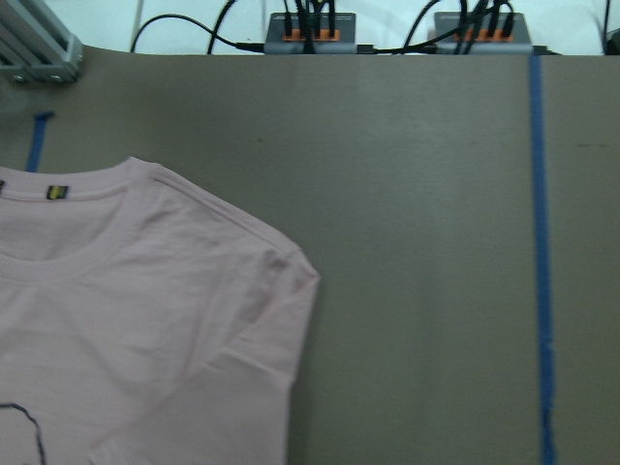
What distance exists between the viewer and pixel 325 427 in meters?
0.322

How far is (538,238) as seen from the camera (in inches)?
13.51

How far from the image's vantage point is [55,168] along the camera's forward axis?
382mm

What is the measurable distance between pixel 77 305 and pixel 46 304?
26 millimetres

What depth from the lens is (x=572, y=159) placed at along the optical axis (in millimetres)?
355

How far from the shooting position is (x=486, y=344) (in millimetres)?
328

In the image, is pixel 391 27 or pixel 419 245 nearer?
pixel 419 245

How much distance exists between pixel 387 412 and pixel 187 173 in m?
0.243

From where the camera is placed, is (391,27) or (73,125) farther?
(391,27)

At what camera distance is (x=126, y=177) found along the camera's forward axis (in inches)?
14.80

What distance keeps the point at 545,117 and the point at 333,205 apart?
0.188 metres

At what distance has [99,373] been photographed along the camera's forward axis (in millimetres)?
340

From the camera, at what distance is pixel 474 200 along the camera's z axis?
0.353 metres

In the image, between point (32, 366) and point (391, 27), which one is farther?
point (391, 27)

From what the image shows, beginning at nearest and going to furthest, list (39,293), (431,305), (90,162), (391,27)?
(431,305), (39,293), (90,162), (391,27)

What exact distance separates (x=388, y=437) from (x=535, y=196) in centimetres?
21.4

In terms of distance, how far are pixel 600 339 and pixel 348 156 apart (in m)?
0.232

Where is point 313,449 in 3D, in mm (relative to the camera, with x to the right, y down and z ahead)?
(2, 156, 319)

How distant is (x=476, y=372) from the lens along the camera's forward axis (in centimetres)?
32.4

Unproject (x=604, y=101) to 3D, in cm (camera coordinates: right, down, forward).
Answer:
(24.0, -10.6, 36.4)

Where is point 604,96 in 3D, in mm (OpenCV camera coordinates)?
(240, -110, 365)

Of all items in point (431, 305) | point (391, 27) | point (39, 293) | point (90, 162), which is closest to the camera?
point (431, 305)

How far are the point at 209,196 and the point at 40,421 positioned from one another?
0.212m
